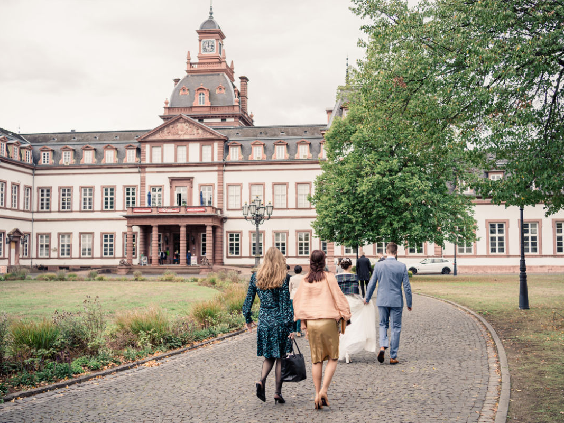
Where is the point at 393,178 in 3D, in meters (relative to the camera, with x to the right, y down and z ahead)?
(6.23, -1.83, 30.49)

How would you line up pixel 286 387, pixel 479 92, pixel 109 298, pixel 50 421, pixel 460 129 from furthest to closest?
pixel 109 298, pixel 460 129, pixel 479 92, pixel 286 387, pixel 50 421

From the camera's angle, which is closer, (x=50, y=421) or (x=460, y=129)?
(x=50, y=421)

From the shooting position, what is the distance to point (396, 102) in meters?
15.5

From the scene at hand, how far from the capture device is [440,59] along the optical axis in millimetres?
13375

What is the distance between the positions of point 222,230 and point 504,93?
37102 mm

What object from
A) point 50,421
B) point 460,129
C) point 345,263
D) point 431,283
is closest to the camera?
point 50,421

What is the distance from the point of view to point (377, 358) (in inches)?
389

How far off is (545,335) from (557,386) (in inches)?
184

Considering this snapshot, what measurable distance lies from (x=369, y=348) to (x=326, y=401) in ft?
10.9

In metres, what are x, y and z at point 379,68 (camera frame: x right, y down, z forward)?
(2.90, -4.26, 16.19)

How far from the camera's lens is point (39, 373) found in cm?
811

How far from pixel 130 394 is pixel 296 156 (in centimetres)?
4132

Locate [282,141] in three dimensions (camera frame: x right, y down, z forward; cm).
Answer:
(5, -615, 4789)

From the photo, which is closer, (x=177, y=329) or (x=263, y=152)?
(x=177, y=329)

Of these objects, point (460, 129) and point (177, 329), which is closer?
point (177, 329)

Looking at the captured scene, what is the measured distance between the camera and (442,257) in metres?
43.7

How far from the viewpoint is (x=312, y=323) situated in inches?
261

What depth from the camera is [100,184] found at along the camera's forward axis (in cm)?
5005

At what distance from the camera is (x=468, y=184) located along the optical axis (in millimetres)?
14584

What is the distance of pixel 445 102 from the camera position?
13.9m

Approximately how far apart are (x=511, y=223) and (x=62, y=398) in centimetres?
4220

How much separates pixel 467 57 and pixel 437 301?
10.2 m
